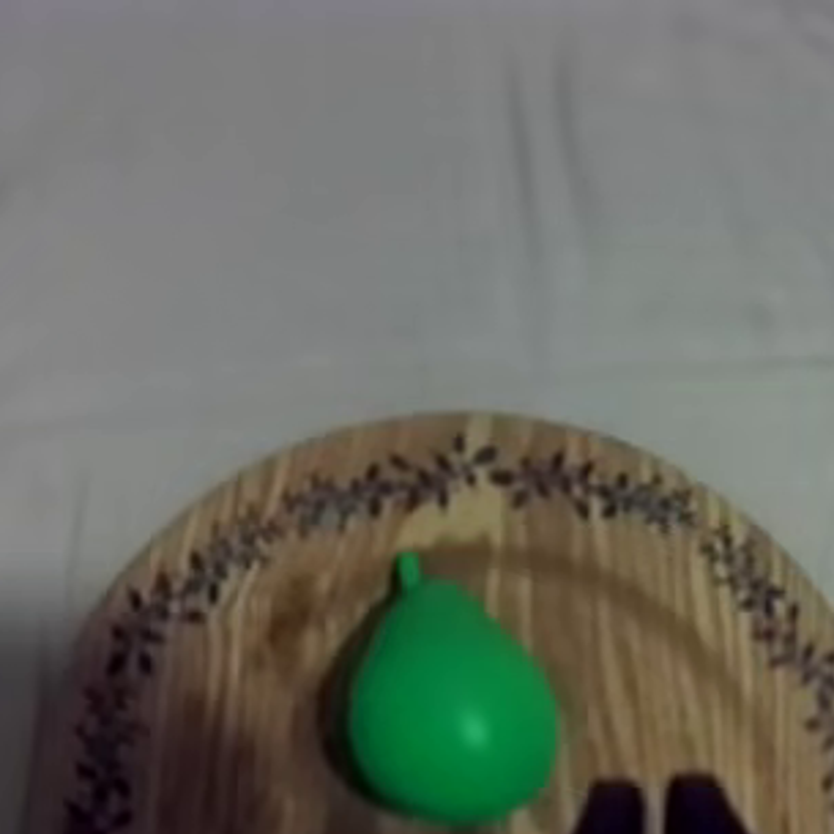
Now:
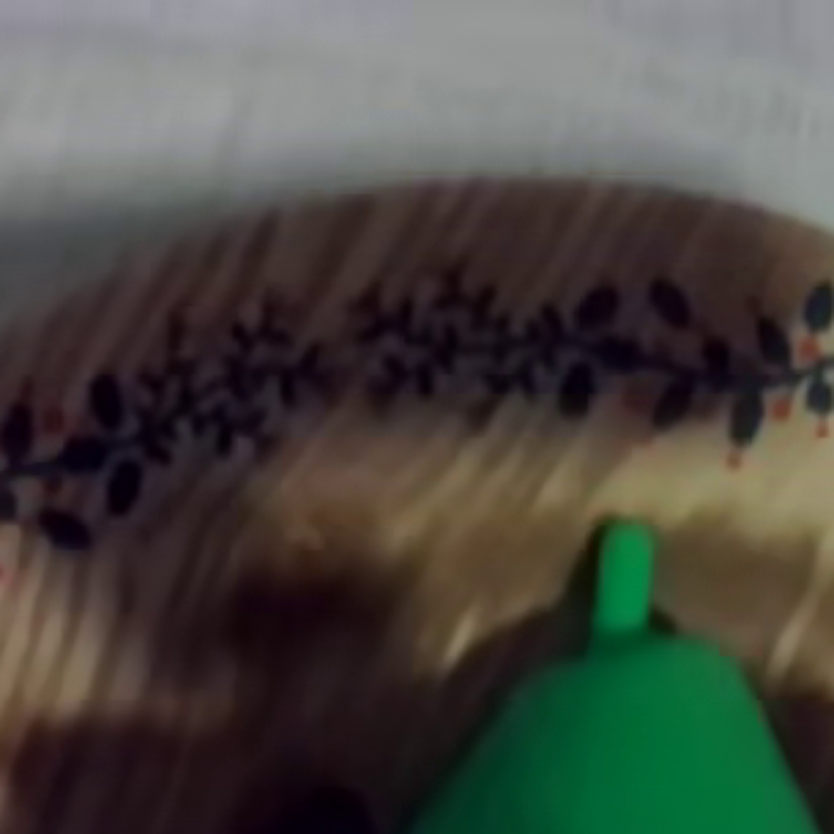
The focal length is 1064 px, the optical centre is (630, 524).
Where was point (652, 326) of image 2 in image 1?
[395, 473]
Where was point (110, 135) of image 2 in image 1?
[154, 459]
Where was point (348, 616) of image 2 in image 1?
[314, 618]
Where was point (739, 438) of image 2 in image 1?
[443, 505]
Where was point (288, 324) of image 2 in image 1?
[258, 512]
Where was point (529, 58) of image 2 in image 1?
[315, 380]
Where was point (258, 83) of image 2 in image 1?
[209, 422]
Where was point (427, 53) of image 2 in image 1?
[273, 390]
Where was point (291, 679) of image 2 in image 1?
[299, 650]
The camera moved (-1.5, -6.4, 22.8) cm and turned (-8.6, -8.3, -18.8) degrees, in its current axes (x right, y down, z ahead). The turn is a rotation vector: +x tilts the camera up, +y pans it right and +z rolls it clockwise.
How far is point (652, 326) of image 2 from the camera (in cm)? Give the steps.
Match in image 1: (395, 473)
Lens distortion: small
Corrected for the turn = (395, 473) rotated by (8.6, 8.3, 18.8) degrees = (602, 267)
Parallax in y = 267 - 326 = -59 px
Pixels from centre = 267 - 524 = -257 px
Depth = (focal length × move down - pixels from centre × move ahead) / parallax = (1064 × (-6.4) - (-257) × 22.8) / (-59) = (-6809.6 - (-5859.6)) / (-59) = -950 / (-59) = 16.1 cm
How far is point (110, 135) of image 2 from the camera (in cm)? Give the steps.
Match in image 1: (154, 459)
Lens distortion: too large to triangulate
Depth ≈ 14.6 cm
